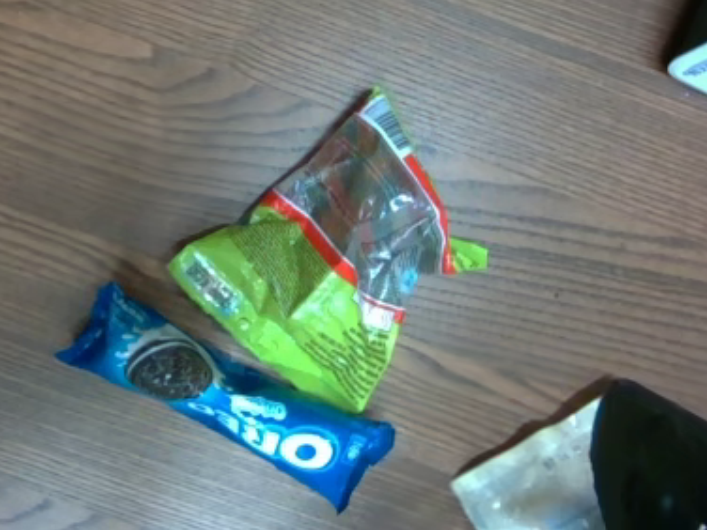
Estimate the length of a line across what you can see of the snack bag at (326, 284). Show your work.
Physical size ≈ 13.7 cm
Edge pixels: (250, 348), (435, 194)
Apparent size = √((435 - 250)² + (348 - 194)²) = 241 px
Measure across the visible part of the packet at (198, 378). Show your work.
Physical size ≈ 17.8 cm
Edge pixels: (90, 319), (365, 468)
Apparent size = √((365 - 90)² + (468 - 319)²) = 313 px
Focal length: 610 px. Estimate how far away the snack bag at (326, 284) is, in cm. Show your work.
Distance from the camera = focal length × physical size / apparent size = 610 × 13.7 / 241 = 34.7 cm
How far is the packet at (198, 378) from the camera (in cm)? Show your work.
Distance from the camera = focal length × physical size / apparent size = 610 × 17.8 / 313 = 34.7 cm
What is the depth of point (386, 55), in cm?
38.3
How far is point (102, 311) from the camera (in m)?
0.345
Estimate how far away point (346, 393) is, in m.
0.358
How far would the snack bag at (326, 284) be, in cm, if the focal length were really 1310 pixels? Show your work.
Distance from the camera = focal length × physical size / apparent size = 1310 × 13.7 / 241 = 74.5 cm
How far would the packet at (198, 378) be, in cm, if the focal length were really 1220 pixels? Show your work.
Distance from the camera = focal length × physical size / apparent size = 1220 × 17.8 / 313 = 69.4 cm
